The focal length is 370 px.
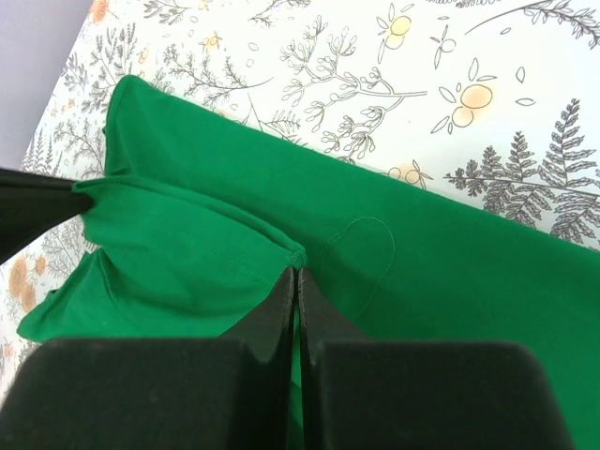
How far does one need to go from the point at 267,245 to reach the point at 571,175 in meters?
0.131

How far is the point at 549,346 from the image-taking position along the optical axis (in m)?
0.129

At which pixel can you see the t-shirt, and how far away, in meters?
(188, 254), 0.209 meters

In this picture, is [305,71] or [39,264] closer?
[305,71]

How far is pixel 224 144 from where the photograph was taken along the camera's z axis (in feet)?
0.769

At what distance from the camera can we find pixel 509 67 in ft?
0.504

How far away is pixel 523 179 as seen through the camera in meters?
0.145

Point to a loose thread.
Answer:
[394,246]

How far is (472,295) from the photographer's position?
0.145 meters

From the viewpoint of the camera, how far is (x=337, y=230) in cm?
18.2

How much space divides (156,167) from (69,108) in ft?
0.699

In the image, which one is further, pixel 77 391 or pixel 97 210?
pixel 97 210

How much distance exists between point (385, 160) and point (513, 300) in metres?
0.083

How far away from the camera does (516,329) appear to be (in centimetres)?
13.5

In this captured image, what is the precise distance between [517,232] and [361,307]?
0.072 m

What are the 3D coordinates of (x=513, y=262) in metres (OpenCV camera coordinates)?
(0.081, 0.013, 0.139)

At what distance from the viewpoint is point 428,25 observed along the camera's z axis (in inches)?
6.94

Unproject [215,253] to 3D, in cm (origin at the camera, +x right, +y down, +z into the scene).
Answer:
(-4.6, 1.3, 20.1)

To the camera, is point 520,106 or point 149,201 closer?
point 520,106
